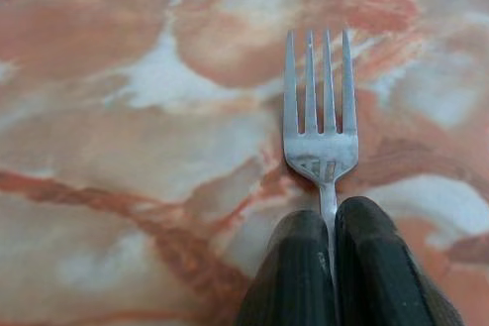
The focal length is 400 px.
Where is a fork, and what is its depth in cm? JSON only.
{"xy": [322, 157], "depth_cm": 12.6}
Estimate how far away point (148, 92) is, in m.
0.144
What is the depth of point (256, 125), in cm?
13.4
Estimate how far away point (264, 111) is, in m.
0.138
